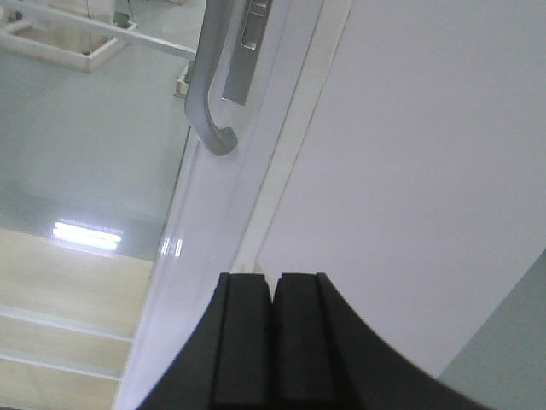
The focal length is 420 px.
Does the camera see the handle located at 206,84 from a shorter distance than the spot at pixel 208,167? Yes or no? yes
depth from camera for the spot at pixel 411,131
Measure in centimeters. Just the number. 52.0
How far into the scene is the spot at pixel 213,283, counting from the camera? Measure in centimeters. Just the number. 60.4
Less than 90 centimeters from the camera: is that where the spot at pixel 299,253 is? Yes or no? yes
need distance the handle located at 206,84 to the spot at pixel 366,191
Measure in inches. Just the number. 10.0
